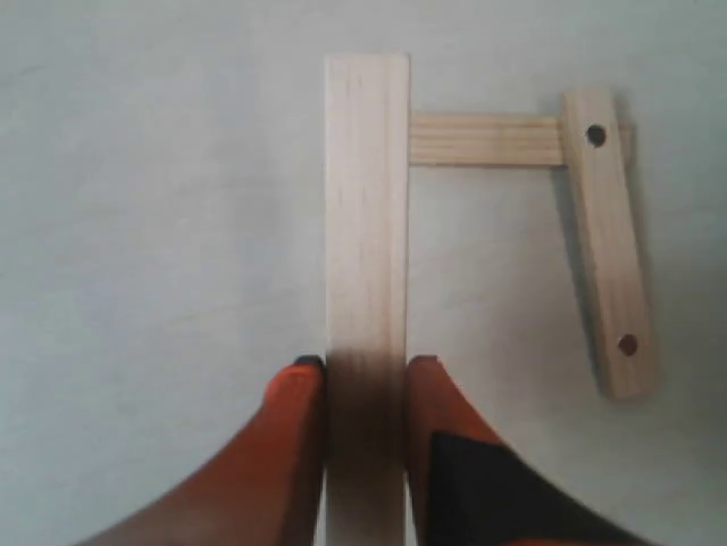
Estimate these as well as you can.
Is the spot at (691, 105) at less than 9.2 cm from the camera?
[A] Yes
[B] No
B
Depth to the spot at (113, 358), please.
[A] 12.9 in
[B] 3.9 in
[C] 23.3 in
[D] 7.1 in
D
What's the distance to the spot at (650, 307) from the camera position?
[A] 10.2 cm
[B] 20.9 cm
B
